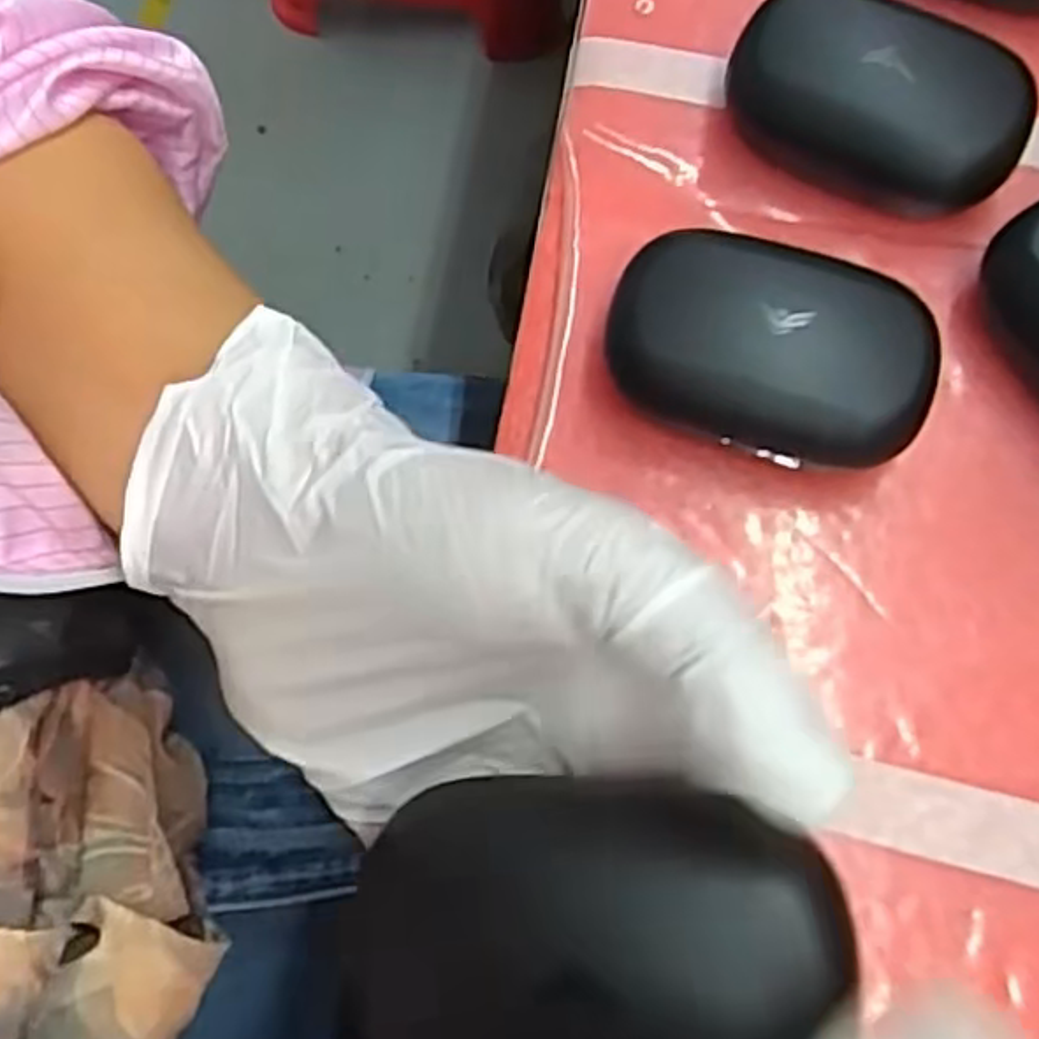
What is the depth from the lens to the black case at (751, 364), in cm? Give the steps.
Edge pixels: (611, 298), (932, 398)
Physical size across the view ≈ 9.2 cm
Size in pixels = √((932 - 611)² + (398 - 298)²) = 336 px
Focal length ≈ 1060 px
Depth = focal length · physical size / size in pixels = 1060 · 9.2 / 336 = 29.0 cm
